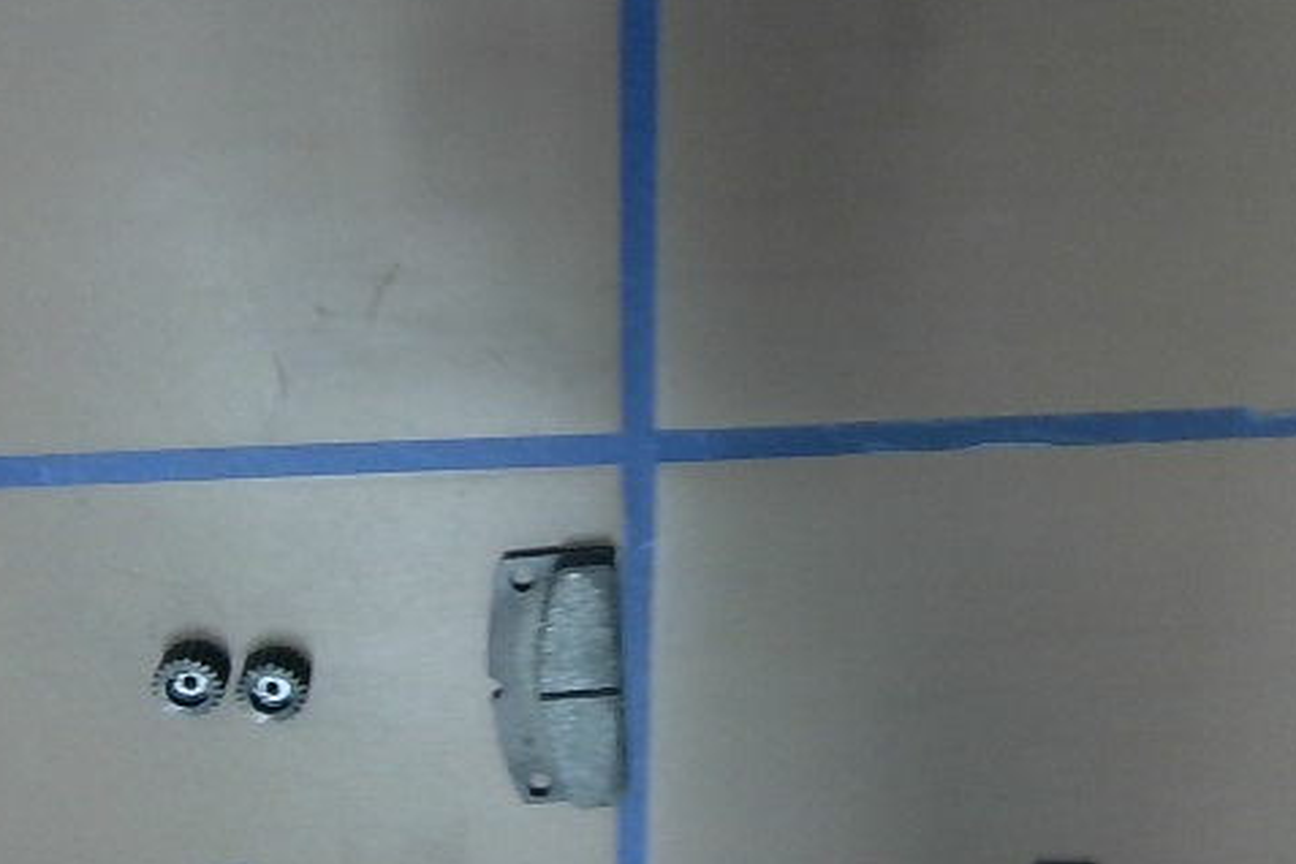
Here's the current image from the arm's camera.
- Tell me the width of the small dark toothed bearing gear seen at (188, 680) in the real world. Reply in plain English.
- 2.3 centimetres
